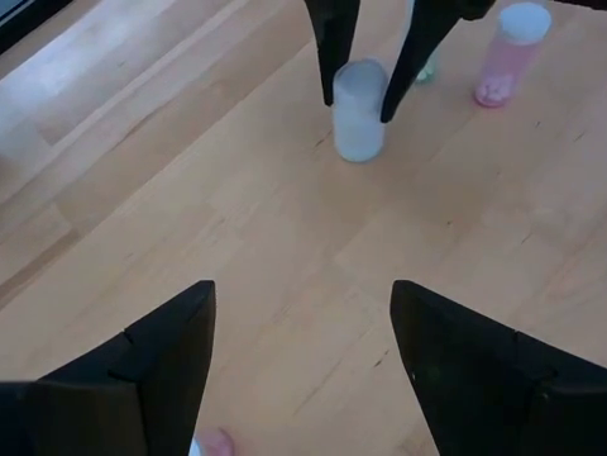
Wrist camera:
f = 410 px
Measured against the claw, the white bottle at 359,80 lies right.
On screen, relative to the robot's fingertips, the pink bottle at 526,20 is higher.
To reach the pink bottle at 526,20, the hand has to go right.
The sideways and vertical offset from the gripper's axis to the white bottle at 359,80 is 4.4 centimetres to the right and 5.7 centimetres up.
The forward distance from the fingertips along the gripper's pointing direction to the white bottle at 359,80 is 15.2 centimetres.
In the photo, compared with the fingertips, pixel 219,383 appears lower.
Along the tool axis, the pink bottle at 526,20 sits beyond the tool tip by 15.9 centimetres.
